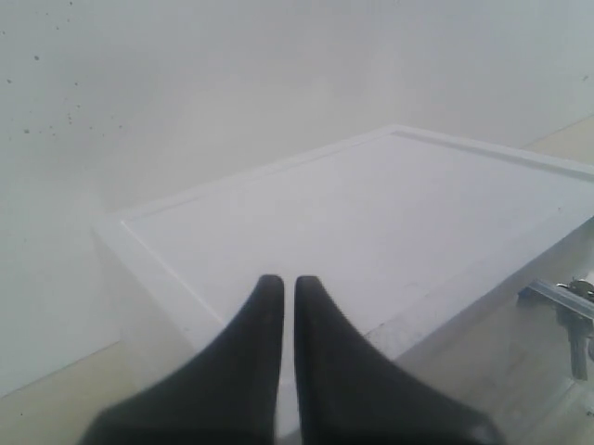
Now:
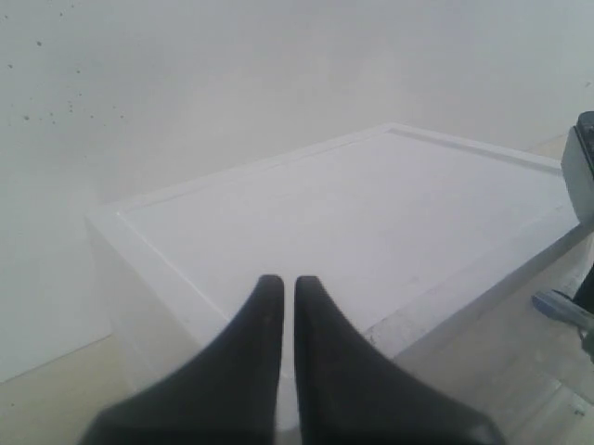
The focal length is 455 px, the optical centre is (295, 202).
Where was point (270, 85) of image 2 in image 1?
[267, 91]
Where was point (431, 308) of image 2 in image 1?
[428, 311]
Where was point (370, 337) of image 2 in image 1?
[369, 341]
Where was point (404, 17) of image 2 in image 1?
[399, 19]
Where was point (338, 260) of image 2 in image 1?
[336, 264]
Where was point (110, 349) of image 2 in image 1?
[115, 358]
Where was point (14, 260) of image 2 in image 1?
[17, 271]
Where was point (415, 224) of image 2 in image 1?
[413, 227]
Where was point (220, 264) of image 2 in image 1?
[220, 272]
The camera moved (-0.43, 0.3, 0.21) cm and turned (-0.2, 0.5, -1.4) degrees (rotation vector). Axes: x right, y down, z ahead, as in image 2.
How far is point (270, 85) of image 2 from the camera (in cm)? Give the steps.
In image 1: (267, 91)
Lens distortion: small
Corrected for the turn = (267, 91) rotated by (0.2, -0.5, 1.4) degrees = (266, 89)
Parallax in x = 266 - 270 = -4 px, too small to triangulate
Depth ≈ 48.4 cm
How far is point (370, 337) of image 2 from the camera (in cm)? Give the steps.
In image 1: (369, 341)
Lens distortion: small
Corrected for the turn = (369, 341) rotated by (0.2, -0.5, 1.4) degrees = (361, 341)
Parallax in x = 361 - 370 = -9 px, too small to triangulate
Depth ≈ 22.0 cm
